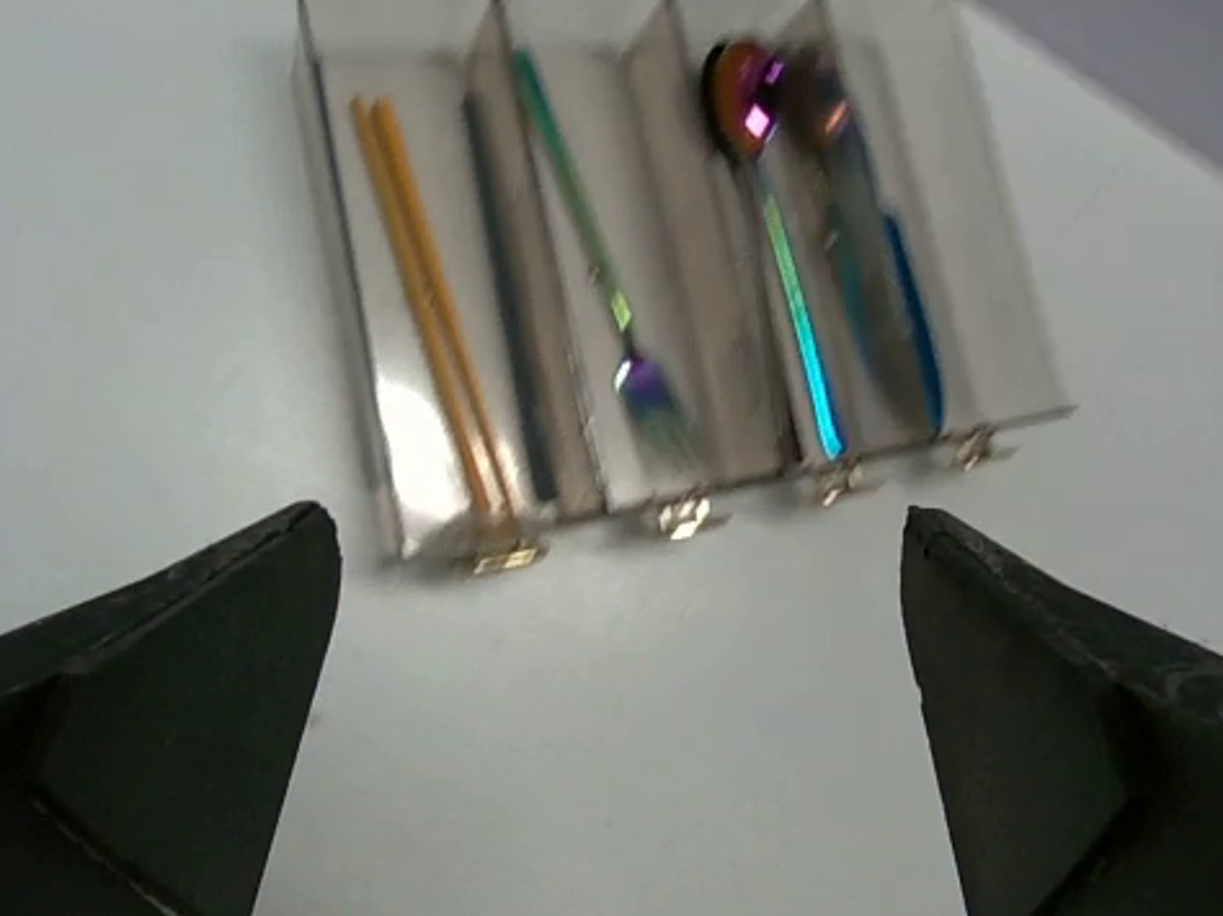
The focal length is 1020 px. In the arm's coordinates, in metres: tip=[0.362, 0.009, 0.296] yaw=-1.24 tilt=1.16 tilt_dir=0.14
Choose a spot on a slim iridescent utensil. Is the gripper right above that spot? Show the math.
Slim iridescent utensil: at (661, 424)
Going straight down, the gripper lands at: (358, 606)
Gap right in the image ≈ 0.129 m
Gap up in the image ≈ 0.085 m
Image right, in the arm's axes = (cos(yaw), sin(yaw)) = (cos(-1.24), sin(-1.24)) = (0.325, -0.946)
Image up, in the arm's axes = (-sin(yaw), cos(yaw)) = (0.946, 0.325)
Move = gap right × image right + gap up × image up = 0.129 × (0.325, -0.946) + 0.085 × (0.946, 0.325) = (0.122, -0.094) m
Target = tip + move = (0.362, 0.009) + (0.122, -0.094) = (0.484, -0.085) m
Distance to move = √(0.122² + (-0.094)²) = 0.154 m
Lined up (within 0.02 m)? 0.154 ≥ 0.02, so no
